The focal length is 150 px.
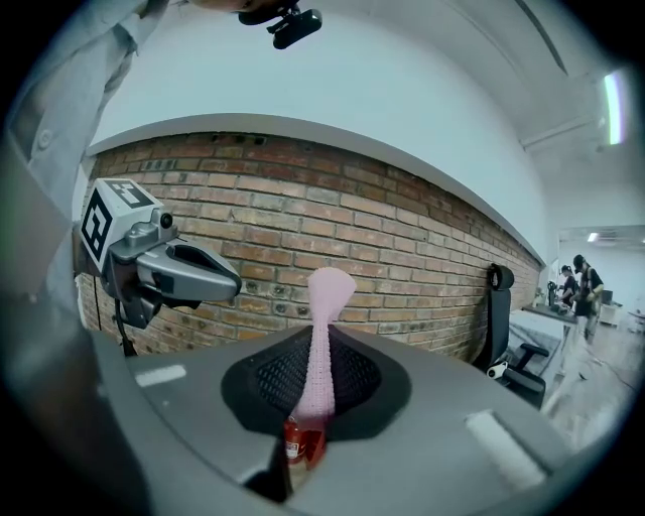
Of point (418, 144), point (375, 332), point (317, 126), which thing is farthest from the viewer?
point (375, 332)

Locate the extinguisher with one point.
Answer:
(299, 443)

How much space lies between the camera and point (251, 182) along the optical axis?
48.3 centimetres

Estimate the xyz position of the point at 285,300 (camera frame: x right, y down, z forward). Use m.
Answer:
(-0.126, 0.167, 0.510)

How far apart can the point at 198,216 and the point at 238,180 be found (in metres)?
0.194

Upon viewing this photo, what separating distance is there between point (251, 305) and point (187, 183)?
52.2 cm

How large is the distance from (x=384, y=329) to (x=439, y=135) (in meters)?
0.862

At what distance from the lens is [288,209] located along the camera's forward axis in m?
0.508

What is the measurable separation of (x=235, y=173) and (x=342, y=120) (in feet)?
1.328

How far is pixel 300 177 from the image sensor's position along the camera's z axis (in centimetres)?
51.2

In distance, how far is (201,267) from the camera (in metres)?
0.124

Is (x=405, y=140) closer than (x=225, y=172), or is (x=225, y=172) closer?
(x=405, y=140)

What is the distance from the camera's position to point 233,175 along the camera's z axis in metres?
0.471

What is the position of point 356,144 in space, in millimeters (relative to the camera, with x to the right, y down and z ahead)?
(117, -370, 449)

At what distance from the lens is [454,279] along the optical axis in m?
0.658

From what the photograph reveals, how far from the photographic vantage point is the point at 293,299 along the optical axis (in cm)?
51.5

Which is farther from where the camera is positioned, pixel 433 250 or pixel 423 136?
pixel 433 250

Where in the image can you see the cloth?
(328,297)

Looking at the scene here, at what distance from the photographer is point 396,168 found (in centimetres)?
58.1
